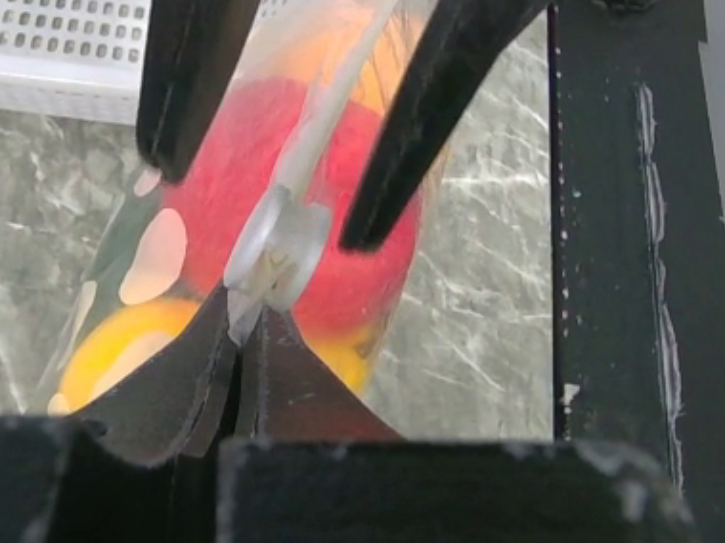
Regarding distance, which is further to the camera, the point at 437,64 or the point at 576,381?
the point at 576,381

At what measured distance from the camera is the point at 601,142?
51.2cm

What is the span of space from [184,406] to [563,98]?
1.574ft

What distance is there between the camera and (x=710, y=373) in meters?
0.473

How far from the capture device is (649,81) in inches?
21.35

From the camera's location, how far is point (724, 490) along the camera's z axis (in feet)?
1.476

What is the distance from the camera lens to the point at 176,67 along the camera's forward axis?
0.078 meters

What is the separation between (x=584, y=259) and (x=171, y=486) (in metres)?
0.455

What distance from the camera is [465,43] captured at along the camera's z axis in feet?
0.242

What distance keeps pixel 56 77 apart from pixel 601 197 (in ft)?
1.131

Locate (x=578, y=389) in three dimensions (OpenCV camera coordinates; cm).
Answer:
(12.2, 6.6, 44.9)

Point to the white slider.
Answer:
(276,243)

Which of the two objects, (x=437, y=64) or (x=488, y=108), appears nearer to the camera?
(x=437, y=64)

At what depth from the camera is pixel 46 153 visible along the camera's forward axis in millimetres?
400

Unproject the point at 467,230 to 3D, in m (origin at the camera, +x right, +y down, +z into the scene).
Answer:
(0.063, -0.026, 0.463)

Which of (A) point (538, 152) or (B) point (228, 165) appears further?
(A) point (538, 152)

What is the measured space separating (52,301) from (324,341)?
0.227m

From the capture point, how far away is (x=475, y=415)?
426 mm
